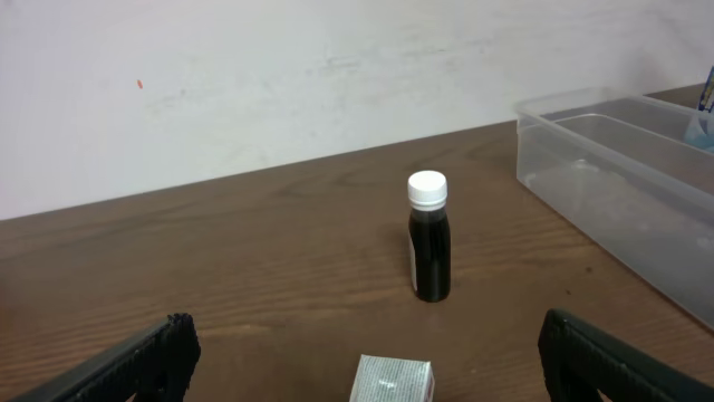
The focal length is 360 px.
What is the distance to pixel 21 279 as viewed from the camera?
0.436 meters

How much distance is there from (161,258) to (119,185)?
24.3 centimetres

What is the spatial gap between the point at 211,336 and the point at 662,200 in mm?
382

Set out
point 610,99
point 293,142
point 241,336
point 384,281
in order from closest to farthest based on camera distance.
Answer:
1. point 241,336
2. point 384,281
3. point 610,99
4. point 293,142

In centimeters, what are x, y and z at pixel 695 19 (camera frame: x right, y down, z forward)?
(58.1, -31.5, 62.3)

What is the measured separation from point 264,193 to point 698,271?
482 millimetres

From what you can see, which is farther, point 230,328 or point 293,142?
point 293,142

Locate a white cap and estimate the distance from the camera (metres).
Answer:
(427, 189), 0.273 metres

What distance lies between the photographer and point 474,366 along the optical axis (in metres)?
0.264

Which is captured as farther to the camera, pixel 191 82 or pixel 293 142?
pixel 293 142

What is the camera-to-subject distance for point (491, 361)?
0.873 feet

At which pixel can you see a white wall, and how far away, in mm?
(279,77), 550 mm

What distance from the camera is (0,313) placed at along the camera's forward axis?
15.27 inches

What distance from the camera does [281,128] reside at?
0.588 m

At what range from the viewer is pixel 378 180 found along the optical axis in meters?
0.527

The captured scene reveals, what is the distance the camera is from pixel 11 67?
0.493 m

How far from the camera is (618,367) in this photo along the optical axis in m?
0.063

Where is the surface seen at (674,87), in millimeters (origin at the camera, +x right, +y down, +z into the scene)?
(599, -217, 683)

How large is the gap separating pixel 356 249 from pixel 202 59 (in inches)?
14.38
